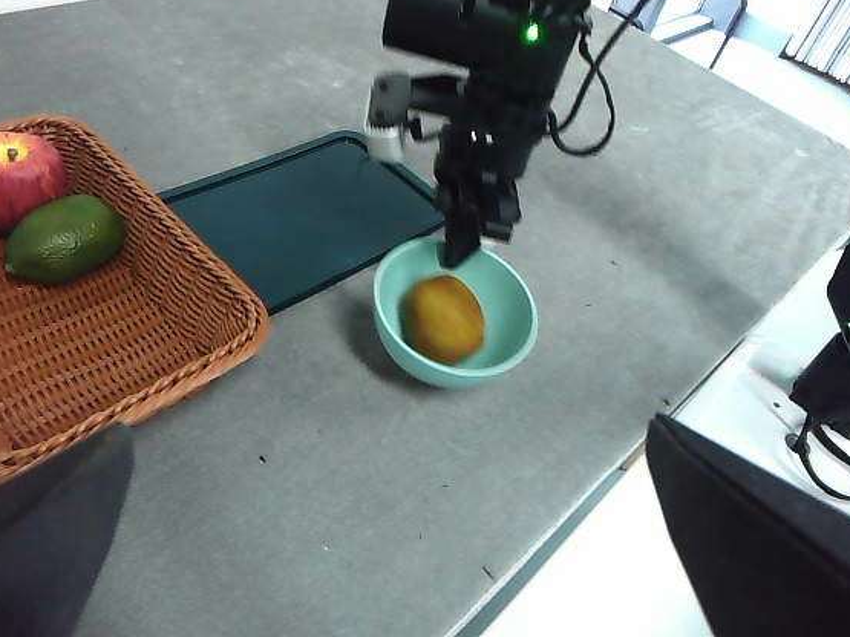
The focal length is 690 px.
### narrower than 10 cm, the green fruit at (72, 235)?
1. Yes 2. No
1. Yes

